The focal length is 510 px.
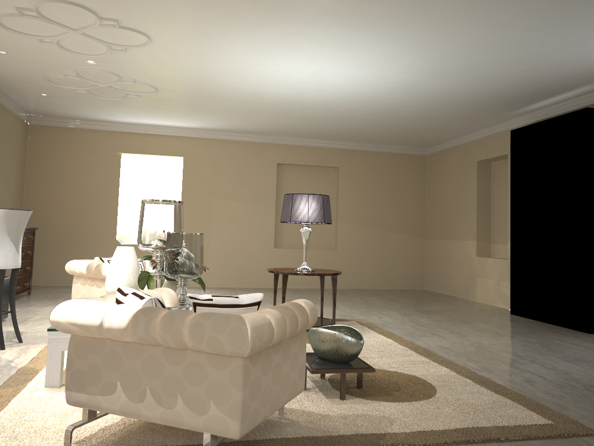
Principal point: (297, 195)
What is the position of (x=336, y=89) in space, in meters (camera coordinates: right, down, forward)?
(0.41, -1.12, 5.41)

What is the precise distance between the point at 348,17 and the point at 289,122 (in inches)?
139

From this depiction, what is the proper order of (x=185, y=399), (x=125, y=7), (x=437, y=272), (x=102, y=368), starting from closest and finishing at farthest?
(x=185, y=399), (x=102, y=368), (x=125, y=7), (x=437, y=272)

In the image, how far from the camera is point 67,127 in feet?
24.3

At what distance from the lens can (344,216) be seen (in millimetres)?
8278

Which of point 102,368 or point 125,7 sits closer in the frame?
point 102,368

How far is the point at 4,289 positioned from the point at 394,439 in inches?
145

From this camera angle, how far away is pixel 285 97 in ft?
19.1

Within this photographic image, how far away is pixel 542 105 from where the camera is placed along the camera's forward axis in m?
5.75

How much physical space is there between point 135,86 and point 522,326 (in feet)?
15.5

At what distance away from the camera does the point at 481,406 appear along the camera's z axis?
2528 millimetres

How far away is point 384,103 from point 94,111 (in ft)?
12.6

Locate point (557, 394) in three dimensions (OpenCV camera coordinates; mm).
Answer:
(1429, 1093, 2821)

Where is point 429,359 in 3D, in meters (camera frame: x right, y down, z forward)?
(0.90, 1.11, 3.50)

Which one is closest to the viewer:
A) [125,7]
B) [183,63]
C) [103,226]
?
[125,7]

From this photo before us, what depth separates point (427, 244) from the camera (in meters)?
8.50

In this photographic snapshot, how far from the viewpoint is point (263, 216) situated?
314 inches

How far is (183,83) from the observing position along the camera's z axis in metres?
5.40

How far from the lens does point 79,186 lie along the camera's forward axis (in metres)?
7.40

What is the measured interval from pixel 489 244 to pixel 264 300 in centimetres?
325

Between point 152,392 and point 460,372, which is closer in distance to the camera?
point 152,392

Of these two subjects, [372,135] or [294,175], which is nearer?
[372,135]

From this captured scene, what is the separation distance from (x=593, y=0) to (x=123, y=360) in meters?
3.40
